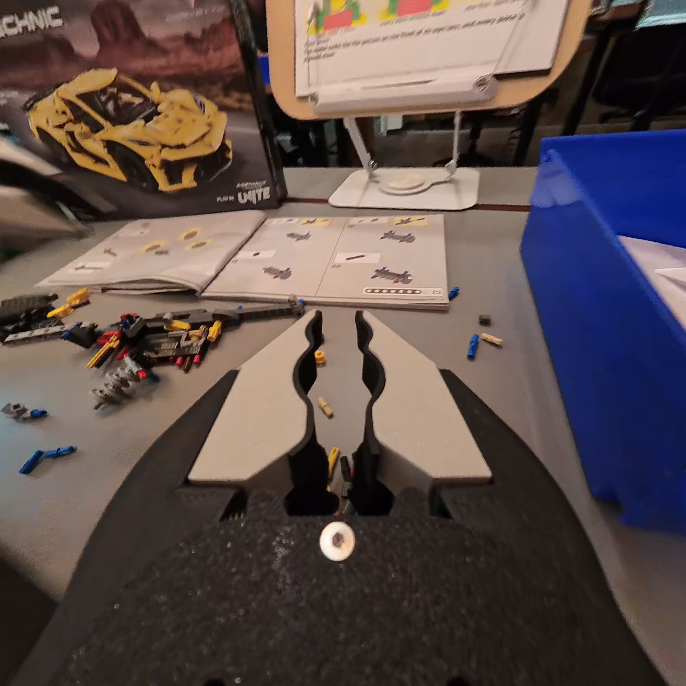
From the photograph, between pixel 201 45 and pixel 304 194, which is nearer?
pixel 201 45

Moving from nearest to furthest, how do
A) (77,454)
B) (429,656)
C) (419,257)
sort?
(429,656) → (77,454) → (419,257)

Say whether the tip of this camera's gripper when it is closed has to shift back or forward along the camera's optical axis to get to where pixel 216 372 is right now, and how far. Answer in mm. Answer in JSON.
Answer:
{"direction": "forward", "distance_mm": 95}

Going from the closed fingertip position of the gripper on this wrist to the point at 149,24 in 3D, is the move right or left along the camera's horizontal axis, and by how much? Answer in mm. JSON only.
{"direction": "left", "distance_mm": 228}

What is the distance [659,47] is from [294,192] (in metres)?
2.159

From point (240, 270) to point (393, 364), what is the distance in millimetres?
303

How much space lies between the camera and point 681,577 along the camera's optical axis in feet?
0.430

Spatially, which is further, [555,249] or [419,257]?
[419,257]

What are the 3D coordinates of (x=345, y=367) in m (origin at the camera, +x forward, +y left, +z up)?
(0.236, -0.002, -0.020)

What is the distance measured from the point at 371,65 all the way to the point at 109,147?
0.400 m

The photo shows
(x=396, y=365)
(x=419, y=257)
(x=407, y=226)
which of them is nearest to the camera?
(x=396, y=365)

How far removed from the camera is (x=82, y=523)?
0.175m

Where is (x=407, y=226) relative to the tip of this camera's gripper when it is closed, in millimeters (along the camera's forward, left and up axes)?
(228, -85, 138)

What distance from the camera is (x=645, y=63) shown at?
1445 millimetres

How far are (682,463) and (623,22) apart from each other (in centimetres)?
172.6

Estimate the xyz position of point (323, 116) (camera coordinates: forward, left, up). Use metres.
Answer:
(0.374, 0.026, 0.294)

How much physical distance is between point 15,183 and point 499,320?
331 mm

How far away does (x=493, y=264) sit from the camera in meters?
0.309

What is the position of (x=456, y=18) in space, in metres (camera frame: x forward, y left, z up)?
(0.290, -0.114, 0.327)

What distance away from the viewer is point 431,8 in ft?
0.966

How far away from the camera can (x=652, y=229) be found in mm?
282

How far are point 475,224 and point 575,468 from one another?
0.309 metres

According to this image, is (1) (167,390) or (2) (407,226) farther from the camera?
(2) (407,226)

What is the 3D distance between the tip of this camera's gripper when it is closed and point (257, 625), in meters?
0.125

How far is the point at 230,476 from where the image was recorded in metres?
0.064

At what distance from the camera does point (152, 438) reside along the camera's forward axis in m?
0.210

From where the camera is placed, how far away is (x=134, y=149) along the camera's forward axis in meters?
0.435
